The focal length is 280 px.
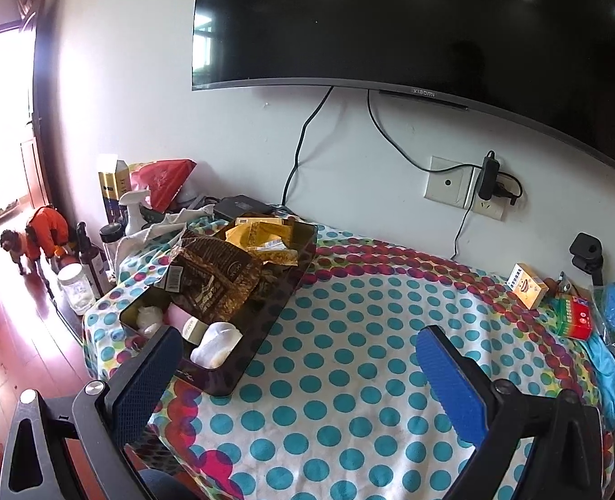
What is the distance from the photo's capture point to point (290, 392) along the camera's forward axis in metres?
0.280

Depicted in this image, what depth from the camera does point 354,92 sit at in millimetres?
477

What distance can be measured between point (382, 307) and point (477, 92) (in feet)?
1.189

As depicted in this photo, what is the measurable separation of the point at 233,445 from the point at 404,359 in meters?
0.230

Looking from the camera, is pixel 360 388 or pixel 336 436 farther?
pixel 360 388

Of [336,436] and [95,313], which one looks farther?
[95,313]

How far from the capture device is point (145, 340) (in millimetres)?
254

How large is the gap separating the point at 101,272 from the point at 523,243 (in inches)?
37.14

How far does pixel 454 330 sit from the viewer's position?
1.207 ft

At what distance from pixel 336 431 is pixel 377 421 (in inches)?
1.80

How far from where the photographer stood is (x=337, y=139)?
0.539 m

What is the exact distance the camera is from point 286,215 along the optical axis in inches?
25.32

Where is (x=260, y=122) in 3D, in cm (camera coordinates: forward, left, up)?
(59.2, 10.7, 29.6)

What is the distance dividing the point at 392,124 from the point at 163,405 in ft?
1.873

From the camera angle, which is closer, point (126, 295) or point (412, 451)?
point (412, 451)

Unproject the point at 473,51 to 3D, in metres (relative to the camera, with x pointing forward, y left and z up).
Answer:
(0.276, -0.247, 0.290)

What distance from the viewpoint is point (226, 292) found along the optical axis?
33.9 centimetres

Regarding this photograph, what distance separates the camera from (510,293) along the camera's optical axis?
17.44 inches

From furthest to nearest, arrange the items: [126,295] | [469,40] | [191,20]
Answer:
[191,20]
[126,295]
[469,40]

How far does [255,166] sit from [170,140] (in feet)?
1.087

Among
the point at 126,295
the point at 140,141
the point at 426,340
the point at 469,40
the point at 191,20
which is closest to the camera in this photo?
the point at 426,340

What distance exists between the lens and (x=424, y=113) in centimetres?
44.0

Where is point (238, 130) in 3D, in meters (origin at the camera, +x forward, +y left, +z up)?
(0.625, 0.169, 0.293)
